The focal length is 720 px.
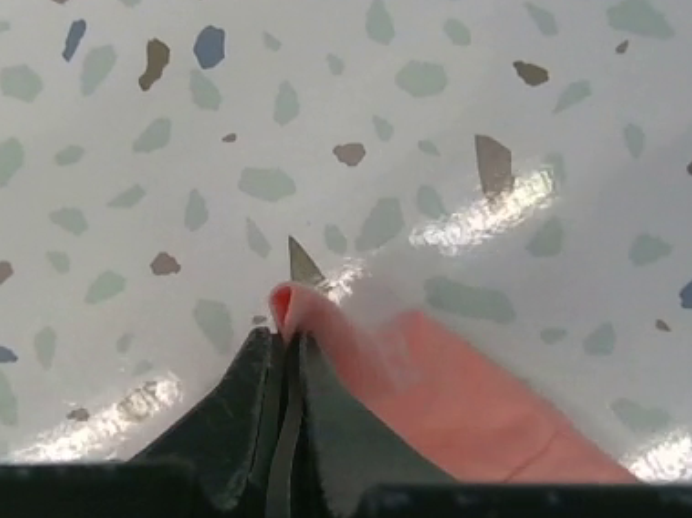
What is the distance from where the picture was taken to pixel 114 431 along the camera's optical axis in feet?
0.856

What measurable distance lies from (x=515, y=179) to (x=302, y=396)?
16.9 cm

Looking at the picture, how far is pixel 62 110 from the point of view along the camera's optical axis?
0.266 m

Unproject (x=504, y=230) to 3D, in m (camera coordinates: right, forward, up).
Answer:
(0.054, 0.253, 0.010)

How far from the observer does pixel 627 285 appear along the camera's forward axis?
0.249m

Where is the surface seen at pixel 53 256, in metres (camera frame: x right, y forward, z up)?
(-0.111, 0.264, 0.001)

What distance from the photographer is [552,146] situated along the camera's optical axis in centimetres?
25.3

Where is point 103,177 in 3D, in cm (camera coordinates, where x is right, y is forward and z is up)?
(-9.1, 26.4, 3.0)

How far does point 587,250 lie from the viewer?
25.1cm

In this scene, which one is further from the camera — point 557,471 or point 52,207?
point 52,207

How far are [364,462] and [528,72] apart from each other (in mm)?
204

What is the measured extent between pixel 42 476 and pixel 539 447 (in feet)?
0.764

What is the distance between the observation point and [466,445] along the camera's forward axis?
24.8 cm

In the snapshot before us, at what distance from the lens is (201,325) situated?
0.851 ft

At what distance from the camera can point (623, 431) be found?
0.248 m

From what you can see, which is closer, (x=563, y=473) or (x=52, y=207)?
(x=563, y=473)

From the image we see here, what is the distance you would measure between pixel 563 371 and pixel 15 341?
0.657 feet

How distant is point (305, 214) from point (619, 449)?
134 mm

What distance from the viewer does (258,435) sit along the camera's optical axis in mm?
89
